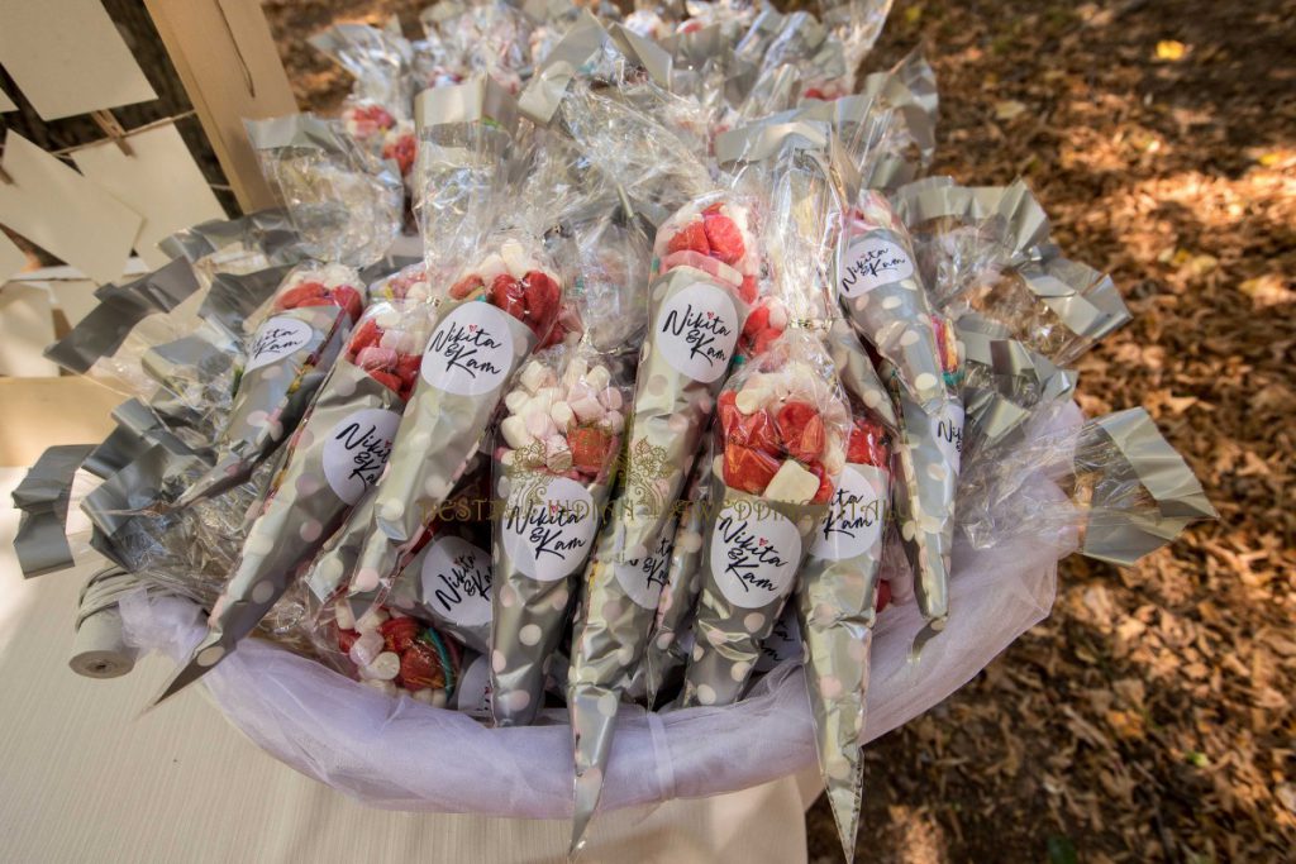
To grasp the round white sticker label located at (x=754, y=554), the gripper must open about 4.9 cm.
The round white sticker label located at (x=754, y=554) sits 40.1 cm from the camera.
